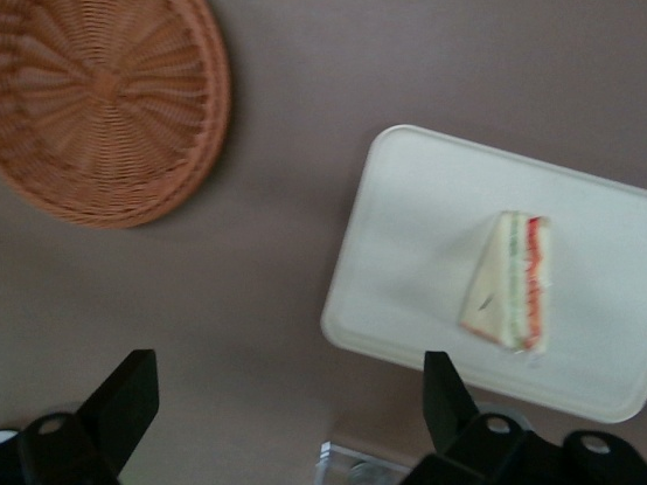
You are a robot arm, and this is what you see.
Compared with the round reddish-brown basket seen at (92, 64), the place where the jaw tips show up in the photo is lower.
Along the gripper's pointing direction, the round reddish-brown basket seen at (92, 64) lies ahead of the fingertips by 350mm.
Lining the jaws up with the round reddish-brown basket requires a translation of 237mm to the left and 153mm up.
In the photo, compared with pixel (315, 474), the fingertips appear higher.
